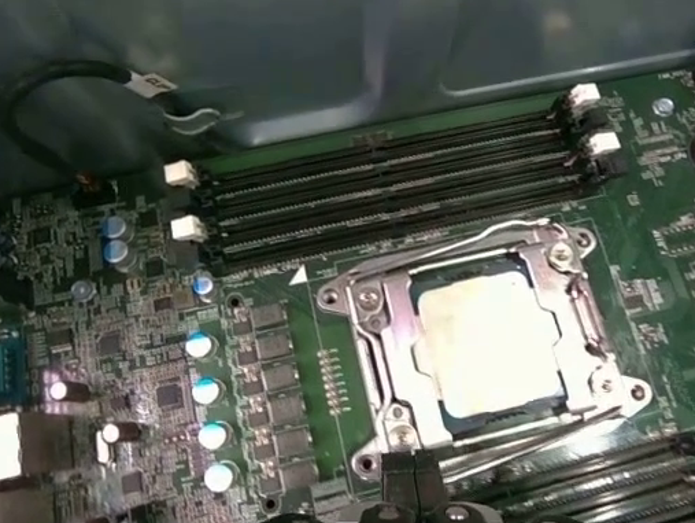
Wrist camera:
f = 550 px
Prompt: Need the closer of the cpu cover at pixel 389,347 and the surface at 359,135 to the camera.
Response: the cpu cover at pixel 389,347

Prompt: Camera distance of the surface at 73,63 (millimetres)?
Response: 149 mm

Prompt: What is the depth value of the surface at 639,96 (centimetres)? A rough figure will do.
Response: 21 cm

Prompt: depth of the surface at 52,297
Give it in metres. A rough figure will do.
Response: 0.19 m

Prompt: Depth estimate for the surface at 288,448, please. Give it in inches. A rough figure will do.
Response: 7 in

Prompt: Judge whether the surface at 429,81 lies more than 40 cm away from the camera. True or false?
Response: false

